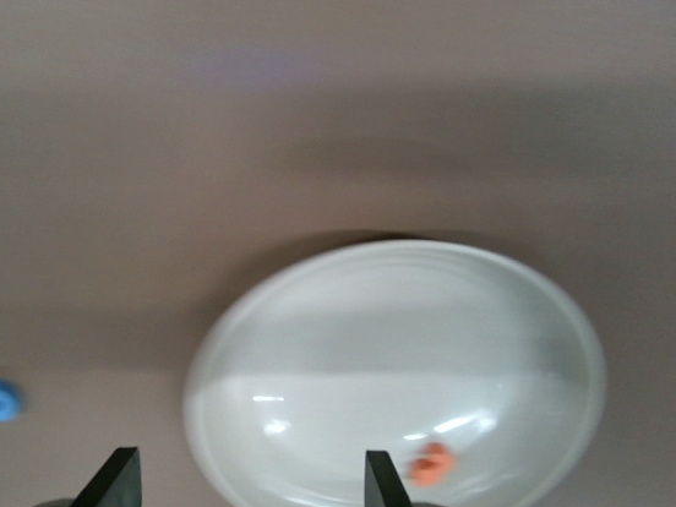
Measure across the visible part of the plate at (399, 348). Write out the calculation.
Actual span ≈ 19.8 cm
Opposite edges: (185, 425), (602, 358)
Apparent span = √((602 - 185)² + (425 - 358)²) = 422 px
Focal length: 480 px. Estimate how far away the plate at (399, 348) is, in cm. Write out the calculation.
Depth = focal length × actual span / apparent span = 480 × 19.8 / 422 = 22.5 cm
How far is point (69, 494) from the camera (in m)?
0.30
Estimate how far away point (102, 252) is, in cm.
22.0
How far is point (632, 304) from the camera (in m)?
0.23
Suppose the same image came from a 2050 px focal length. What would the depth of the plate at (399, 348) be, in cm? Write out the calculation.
Depth = focal length × actual span / apparent span = 2050 × 19.8 / 422 = 96.2 cm
